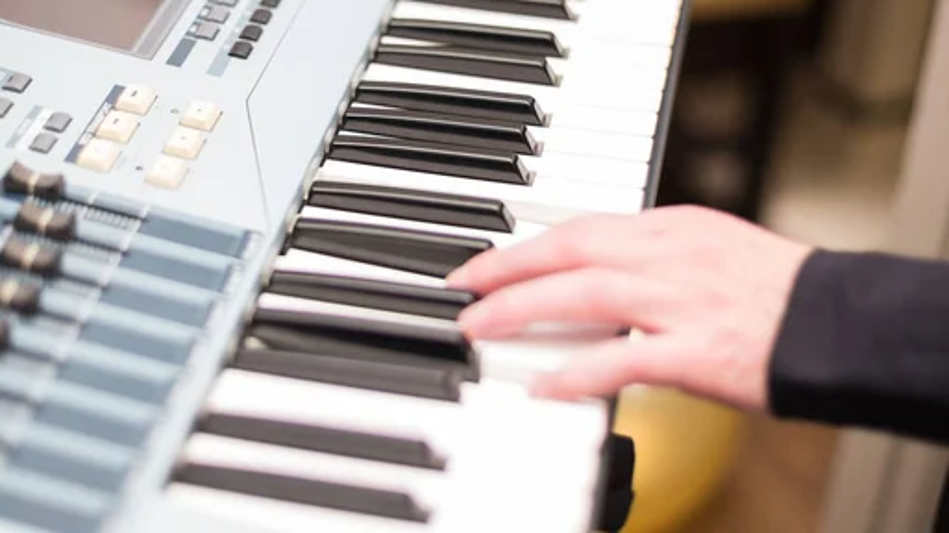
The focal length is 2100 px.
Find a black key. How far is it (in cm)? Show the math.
Pixel: (304, 491)
Opposite edges: (176, 471), (428, 513)
Span in the image = √((428 − 176)² + (513 − 471)²) = 255 px
True span ≈ 8.7 cm
Depth = focal length × true span / span in the image = 2100 × 8.7 / 255 = 71.6 cm
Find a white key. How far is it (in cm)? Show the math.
Pixel: (513, 195)
Opposite edges: (317, 173), (642, 206)
Span in the image = √((642 − 317)² + (206 − 173)²) = 327 px
True span ≈ 13.2 cm
Depth = focal length × true span / span in the image = 2100 × 13.2 / 327 = 84.8 cm
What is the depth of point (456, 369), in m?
0.769
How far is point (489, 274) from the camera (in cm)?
79.0
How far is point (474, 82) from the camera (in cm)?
91.2
